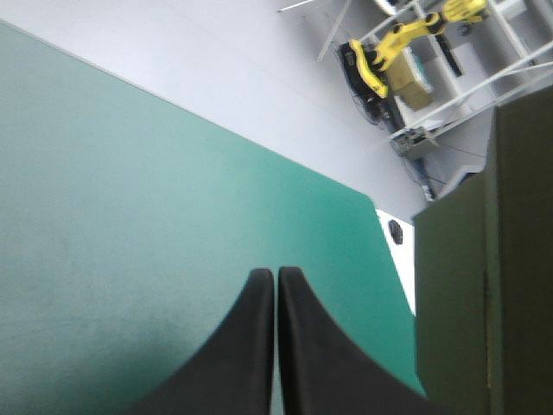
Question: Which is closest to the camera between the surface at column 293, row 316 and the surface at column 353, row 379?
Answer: the surface at column 353, row 379

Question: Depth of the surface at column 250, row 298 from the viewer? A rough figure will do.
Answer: 0.10 meters

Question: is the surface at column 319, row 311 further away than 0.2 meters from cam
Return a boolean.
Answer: false

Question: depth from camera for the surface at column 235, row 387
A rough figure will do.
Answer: 0.06 meters

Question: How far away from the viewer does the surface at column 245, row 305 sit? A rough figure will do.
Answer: 0.10 meters

